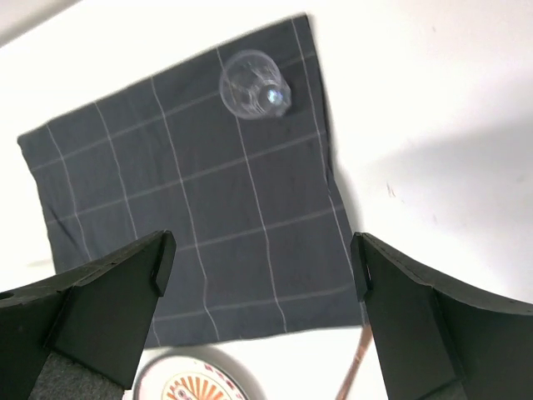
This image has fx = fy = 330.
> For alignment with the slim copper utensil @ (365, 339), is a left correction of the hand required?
Nope
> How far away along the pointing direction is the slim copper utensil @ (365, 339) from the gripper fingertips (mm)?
Approx. 38 mm.
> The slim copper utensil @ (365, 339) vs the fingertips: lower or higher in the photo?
Lower.
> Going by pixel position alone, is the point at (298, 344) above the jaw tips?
Nope.
